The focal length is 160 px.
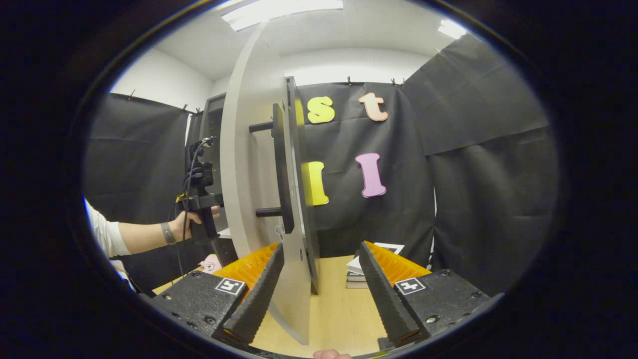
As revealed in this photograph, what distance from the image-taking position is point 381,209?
3.391 feet

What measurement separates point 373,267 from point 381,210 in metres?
1.022

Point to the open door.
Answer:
[247, 164]

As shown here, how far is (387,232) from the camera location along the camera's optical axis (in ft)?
3.348

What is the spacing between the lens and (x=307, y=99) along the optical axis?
108.1cm

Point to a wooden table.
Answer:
(334, 313)

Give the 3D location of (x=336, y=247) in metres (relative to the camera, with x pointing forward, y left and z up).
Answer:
(1.043, -0.114, -0.508)

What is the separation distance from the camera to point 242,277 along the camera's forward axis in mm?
77

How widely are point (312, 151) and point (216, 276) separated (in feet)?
3.417

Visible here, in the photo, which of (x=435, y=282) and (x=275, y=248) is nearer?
(x=435, y=282)

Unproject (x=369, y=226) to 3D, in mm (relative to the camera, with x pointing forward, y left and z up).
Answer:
(1033, -339, -338)

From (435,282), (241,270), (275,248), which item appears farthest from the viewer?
(275,248)

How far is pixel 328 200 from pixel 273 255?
93.9cm

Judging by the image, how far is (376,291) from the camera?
8.1 centimetres

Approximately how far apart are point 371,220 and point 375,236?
0.141 metres

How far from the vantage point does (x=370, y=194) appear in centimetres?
104.4

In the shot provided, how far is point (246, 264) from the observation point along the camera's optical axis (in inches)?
3.79

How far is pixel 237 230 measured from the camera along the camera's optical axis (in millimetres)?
131

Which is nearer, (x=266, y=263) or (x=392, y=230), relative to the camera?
(x=266, y=263)
